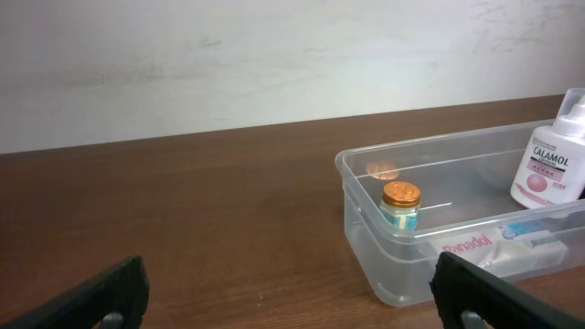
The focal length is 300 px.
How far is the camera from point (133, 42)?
51.0 centimetres

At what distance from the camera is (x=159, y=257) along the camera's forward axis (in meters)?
0.33

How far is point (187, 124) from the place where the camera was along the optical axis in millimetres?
596

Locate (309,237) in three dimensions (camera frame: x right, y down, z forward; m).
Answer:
(0.018, 0.083, 0.343)

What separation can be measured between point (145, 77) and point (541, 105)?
32.37 inches

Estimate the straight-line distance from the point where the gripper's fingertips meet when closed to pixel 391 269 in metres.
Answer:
0.17

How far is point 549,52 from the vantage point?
63.8 cm

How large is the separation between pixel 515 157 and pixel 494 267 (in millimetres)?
169

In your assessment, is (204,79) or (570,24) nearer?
(204,79)

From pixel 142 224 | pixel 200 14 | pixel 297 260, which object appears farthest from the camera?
pixel 200 14

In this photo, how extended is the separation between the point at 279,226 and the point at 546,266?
270 mm

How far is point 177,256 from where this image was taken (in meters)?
0.33

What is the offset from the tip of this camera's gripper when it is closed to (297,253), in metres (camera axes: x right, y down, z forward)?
(0.005, 0.062, 0.227)

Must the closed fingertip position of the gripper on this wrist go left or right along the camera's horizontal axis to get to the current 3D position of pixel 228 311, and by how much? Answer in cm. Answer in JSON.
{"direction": "left", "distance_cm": 5.7}

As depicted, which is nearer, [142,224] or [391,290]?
[391,290]

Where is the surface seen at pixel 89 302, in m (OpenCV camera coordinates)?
(-0.048, 0.032, 0.069)

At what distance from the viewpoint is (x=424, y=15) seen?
561mm

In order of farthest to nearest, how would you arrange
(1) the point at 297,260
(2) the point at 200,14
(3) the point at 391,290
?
(2) the point at 200,14 > (1) the point at 297,260 > (3) the point at 391,290

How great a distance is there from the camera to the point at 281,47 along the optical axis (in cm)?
55.0

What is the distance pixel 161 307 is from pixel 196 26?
1.463 feet

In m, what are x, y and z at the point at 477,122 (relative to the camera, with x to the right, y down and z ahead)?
(0.366, -0.084, 0.585)

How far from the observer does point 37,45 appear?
0.49 metres

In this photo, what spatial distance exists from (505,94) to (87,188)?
0.85 metres

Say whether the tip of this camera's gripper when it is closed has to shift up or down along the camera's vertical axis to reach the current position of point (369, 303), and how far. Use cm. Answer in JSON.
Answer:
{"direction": "down", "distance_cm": 9.2}

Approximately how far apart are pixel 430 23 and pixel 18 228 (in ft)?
2.42

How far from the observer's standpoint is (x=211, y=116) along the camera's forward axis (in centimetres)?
59.6

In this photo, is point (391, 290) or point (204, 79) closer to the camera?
point (391, 290)
